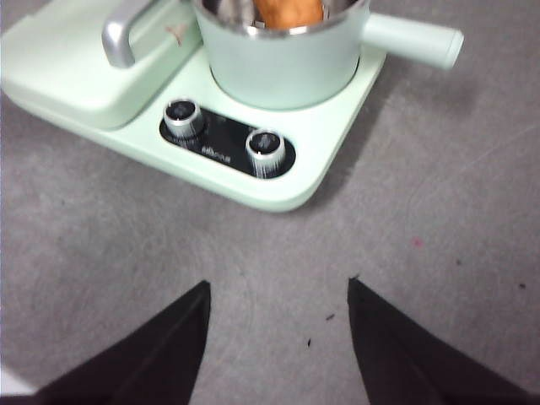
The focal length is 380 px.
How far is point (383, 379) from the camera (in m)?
0.091
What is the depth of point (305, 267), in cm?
34.1
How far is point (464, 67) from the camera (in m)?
0.451
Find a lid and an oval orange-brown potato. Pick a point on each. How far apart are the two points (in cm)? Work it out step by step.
Lid: at (56, 67), depth ~ 35.9 cm
Oval orange-brown potato: at (282, 14), depth ~ 33.9 cm
Gap across the image ~ 21.5 cm
Depth gap = 35.9 - 33.9 = 2.0 cm
Total distance = sqrt(gap across the image**2 + depth gap**2) = sqrt(21.5**2 + 2.0**2) = 21.6 cm
